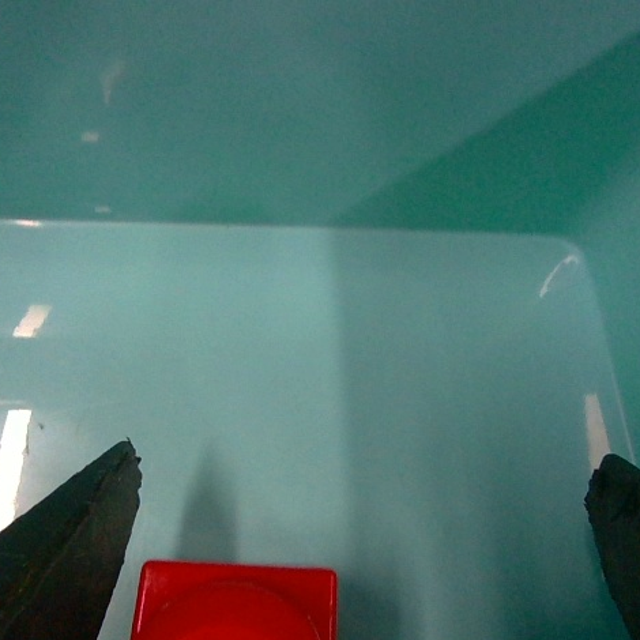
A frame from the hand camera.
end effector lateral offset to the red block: Left: 2.0 centimeters.
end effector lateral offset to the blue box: Left: 1.8 centimeters.
